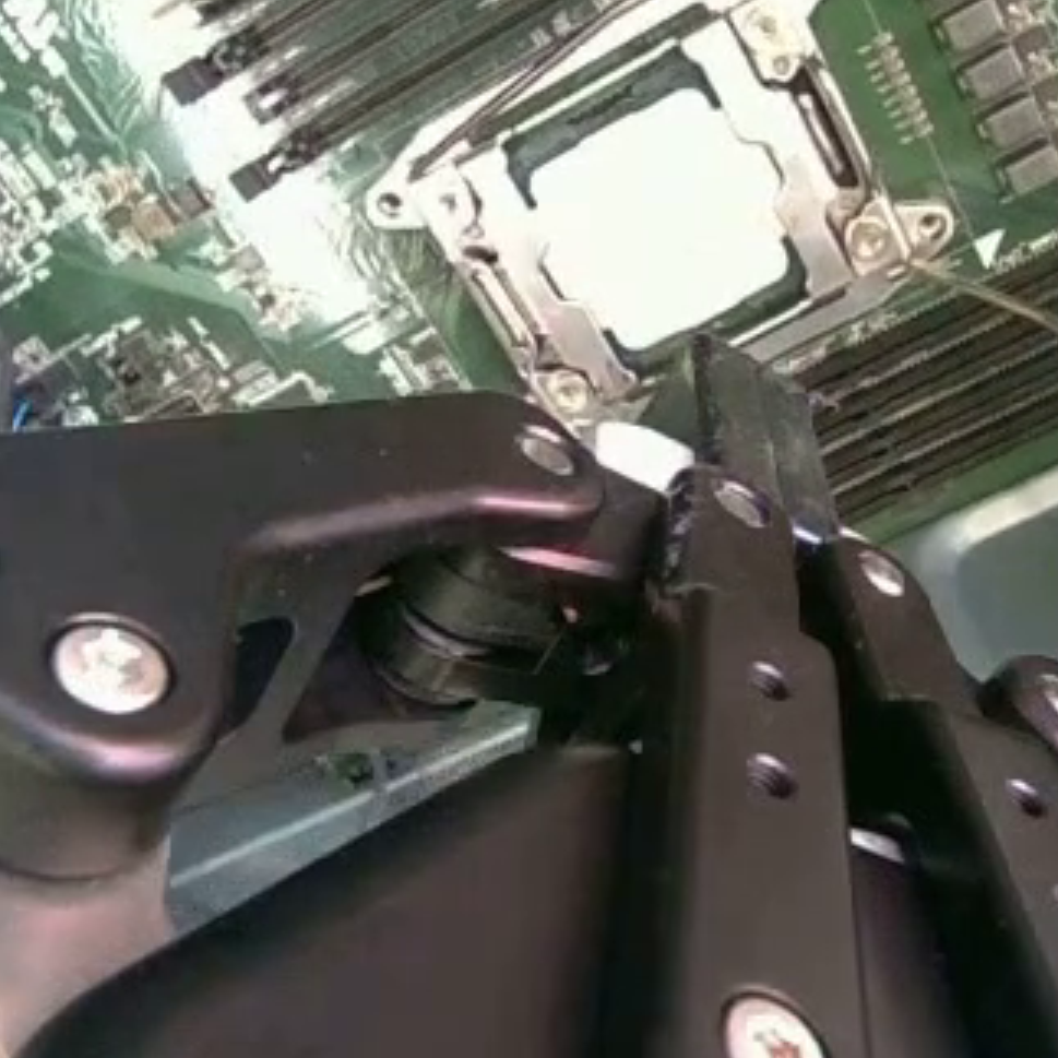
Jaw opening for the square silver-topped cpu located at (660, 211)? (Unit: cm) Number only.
4.8
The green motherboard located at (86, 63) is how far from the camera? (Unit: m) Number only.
0.254
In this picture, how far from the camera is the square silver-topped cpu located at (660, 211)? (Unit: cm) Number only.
25.7
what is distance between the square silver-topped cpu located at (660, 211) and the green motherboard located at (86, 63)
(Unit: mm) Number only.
117
